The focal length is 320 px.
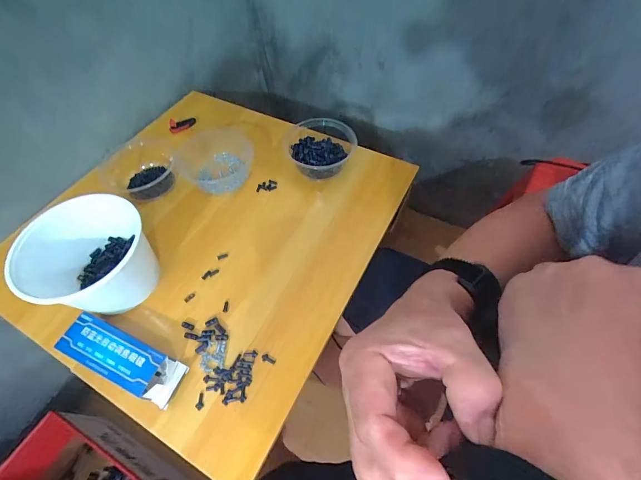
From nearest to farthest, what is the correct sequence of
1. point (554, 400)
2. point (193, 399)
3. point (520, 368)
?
point (554, 400) < point (520, 368) < point (193, 399)

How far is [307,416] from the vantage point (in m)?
0.836

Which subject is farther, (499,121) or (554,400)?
(499,121)

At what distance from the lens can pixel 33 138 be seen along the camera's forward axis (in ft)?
1.860

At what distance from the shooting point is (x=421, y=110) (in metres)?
0.935

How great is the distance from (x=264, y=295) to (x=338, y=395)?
0.509 m

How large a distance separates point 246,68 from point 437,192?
2.263 ft

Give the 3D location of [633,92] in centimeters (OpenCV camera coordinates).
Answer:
(74.6, -35.2, 76.3)

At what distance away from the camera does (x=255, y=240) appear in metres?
0.551

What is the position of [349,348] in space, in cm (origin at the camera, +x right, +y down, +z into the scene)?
(1.7, 6.5, 19.0)

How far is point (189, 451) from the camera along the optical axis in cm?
39.0

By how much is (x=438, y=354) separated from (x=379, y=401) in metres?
0.042

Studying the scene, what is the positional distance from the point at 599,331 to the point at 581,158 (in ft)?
3.131

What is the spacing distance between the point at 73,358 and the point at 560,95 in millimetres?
1123

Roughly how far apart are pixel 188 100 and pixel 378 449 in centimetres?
70.8

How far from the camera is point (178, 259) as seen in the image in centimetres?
52.4

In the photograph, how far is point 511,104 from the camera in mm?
833

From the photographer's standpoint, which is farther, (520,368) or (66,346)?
(66,346)

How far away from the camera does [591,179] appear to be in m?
0.284

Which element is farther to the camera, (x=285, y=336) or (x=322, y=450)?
(x=322, y=450)

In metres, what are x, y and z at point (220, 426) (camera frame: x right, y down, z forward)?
(-0.126, 0.236, 0.404)

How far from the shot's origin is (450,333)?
0.595 ft

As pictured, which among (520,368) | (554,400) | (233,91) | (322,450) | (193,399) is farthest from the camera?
(233,91)
